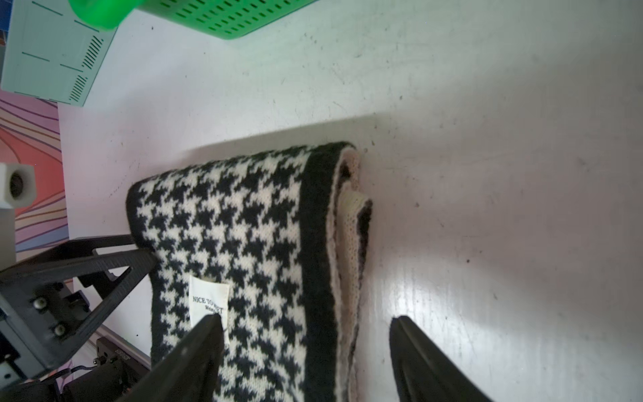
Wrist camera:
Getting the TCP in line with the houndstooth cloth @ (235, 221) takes five centimetres to the left and one centimetre up.
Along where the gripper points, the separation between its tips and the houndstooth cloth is six centimetres.
